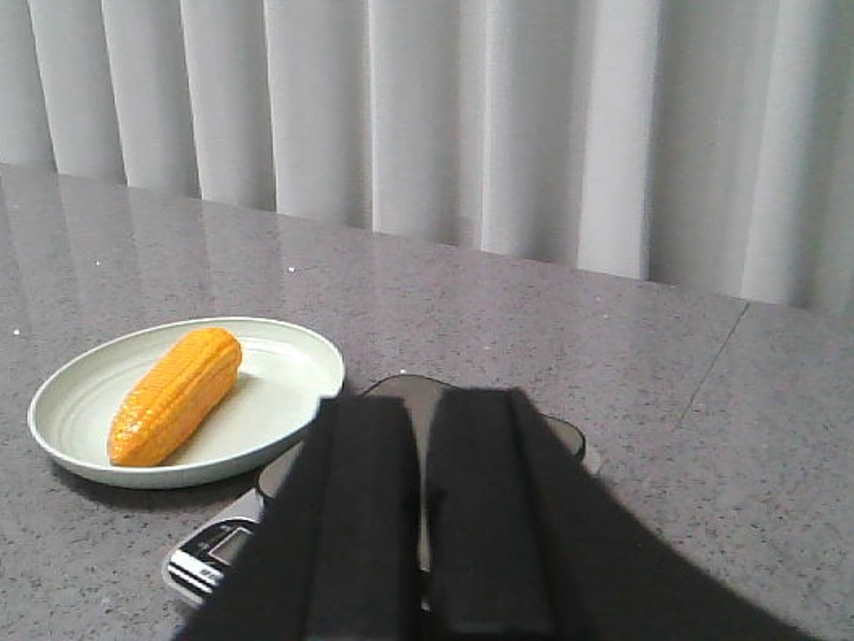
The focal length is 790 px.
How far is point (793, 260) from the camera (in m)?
0.684
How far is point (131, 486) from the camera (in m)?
0.446
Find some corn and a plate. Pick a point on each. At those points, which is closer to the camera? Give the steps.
Corn: at (170, 402), depth ≈ 48.1 cm
Plate: at (291, 367), depth ≈ 57.4 cm
Compare the depths: 48.1 < 57.4
Closer: corn
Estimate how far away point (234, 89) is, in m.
0.989
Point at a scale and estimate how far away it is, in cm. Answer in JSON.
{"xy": [194, 567], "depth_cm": 37.7}
